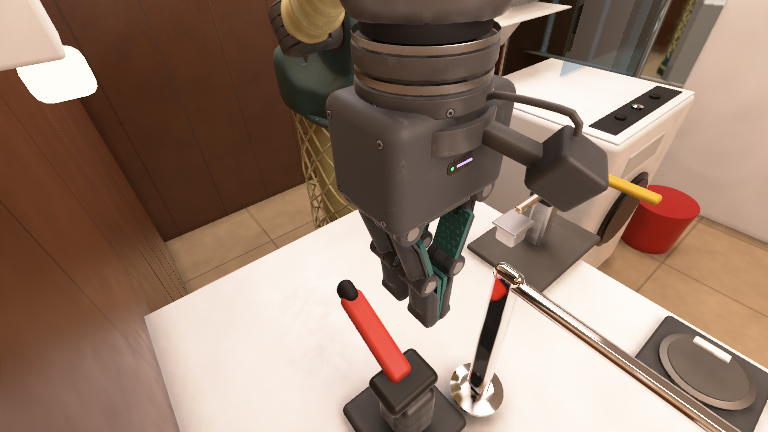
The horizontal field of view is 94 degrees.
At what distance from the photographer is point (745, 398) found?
1.511 feet

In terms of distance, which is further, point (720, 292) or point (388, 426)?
point (720, 292)

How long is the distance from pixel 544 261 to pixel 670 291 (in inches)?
60.68

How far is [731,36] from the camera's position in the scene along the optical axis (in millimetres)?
1702

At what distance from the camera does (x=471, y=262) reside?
685 millimetres

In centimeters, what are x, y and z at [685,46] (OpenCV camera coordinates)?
(174.4, -98.1, 206.7)

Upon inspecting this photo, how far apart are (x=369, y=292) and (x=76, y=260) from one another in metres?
0.41

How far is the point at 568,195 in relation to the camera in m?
0.14

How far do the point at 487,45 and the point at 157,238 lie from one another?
202.3 centimetres

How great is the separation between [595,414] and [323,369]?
376 millimetres

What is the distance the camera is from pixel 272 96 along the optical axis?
6.843ft

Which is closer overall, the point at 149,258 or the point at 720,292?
the point at 149,258

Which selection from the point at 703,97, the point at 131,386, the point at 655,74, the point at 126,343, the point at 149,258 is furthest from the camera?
the point at 655,74

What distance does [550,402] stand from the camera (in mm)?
485

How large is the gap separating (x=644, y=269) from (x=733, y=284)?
38.3 centimetres

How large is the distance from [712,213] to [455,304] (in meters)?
2.29

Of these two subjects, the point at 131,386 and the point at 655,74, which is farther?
the point at 655,74

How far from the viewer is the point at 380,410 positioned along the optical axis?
1.502 feet

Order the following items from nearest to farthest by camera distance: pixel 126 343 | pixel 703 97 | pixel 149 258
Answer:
pixel 126 343 < pixel 149 258 < pixel 703 97

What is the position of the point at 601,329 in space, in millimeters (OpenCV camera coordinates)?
(345, 180, 567)

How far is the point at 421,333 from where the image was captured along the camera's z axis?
0.57 m

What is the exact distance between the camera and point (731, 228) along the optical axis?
202.2cm

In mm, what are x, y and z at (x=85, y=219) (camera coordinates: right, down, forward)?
(-478, 6, 572)
